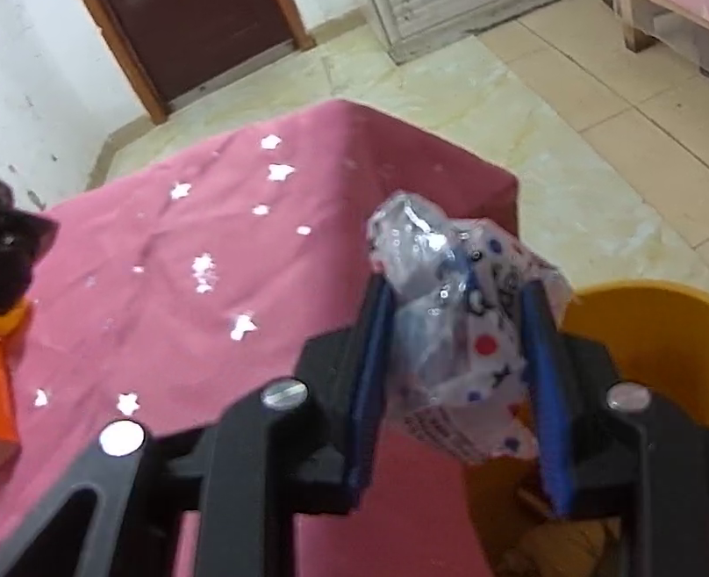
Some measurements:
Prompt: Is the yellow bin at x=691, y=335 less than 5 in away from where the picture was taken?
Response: no

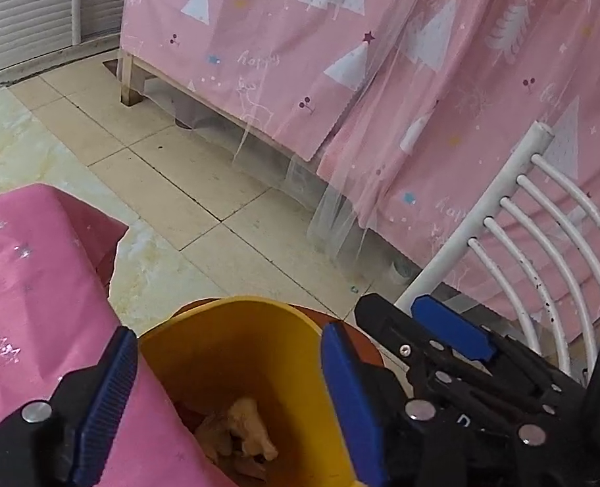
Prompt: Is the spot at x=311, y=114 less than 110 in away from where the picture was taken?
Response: yes

